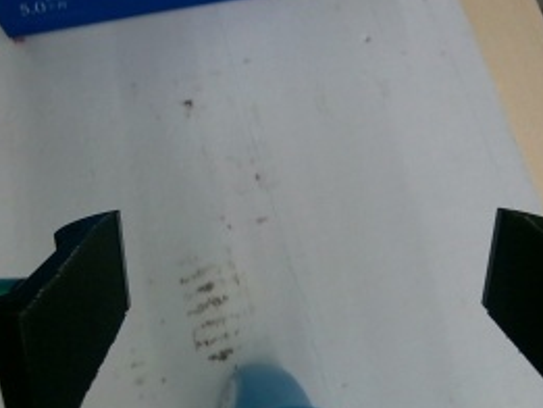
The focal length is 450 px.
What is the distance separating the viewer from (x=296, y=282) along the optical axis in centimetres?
31.7

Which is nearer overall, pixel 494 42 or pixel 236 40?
pixel 236 40

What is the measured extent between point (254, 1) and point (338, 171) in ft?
0.510

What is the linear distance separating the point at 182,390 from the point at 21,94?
23.7cm

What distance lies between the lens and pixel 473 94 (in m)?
0.373

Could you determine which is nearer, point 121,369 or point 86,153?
point 121,369

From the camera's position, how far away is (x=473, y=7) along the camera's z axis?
41.0 cm

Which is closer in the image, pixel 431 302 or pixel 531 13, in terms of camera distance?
pixel 431 302

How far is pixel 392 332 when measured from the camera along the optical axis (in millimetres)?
318

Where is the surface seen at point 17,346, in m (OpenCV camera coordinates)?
(-0.036, 0.020, 0.063)

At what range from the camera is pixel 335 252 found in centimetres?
32.6

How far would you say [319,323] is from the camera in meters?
0.313

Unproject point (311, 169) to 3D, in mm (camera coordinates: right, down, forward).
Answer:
(29, -25, 338)

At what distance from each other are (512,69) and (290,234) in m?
0.257

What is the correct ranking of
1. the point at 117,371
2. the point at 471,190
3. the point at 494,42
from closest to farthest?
1. the point at 117,371
2. the point at 471,190
3. the point at 494,42

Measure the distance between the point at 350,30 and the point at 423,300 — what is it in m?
0.220

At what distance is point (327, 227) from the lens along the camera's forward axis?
32.9 centimetres

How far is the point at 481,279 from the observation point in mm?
338

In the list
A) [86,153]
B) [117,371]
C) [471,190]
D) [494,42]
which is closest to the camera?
[117,371]

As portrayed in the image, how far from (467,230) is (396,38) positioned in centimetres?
16.5

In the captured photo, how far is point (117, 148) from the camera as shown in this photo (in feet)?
1.054

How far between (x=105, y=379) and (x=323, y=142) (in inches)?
8.81

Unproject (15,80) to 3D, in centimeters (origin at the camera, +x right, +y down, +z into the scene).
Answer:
(-18.7, -9.0, 32.3)
